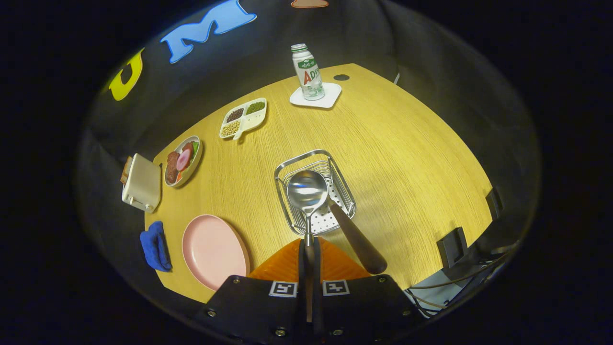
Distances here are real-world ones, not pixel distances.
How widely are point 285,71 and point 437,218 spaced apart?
72.9 centimetres

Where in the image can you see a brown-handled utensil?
(358, 242)

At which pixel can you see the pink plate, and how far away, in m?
(213,249), 0.245 m

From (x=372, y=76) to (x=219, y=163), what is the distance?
0.606 metres

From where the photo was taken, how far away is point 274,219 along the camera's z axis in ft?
0.874

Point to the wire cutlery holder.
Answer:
(313,153)

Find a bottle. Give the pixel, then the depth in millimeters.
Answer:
(307, 72), 297 millimeters

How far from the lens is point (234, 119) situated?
1.426 ft

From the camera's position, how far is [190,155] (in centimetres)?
37.6

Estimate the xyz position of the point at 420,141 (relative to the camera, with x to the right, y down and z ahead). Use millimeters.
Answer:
(237, -86, 265)

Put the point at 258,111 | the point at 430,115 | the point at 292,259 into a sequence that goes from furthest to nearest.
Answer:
the point at 258,111
the point at 430,115
the point at 292,259

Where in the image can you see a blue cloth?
(154, 246)

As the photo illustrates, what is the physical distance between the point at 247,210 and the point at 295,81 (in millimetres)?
548

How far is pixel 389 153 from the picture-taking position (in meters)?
0.271

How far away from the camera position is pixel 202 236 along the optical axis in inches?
10.30

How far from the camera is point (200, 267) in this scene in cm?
22.0

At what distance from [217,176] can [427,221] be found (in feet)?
1.551

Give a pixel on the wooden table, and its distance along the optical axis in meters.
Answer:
(407,158), 0.257 meters

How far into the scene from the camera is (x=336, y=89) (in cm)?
38.9

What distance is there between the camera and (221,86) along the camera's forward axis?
0.441m

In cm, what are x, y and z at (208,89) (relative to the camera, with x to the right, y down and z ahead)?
(-42.3, -40.7, 42.2)

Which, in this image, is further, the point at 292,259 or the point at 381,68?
the point at 381,68

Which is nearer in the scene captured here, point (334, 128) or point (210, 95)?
point (334, 128)
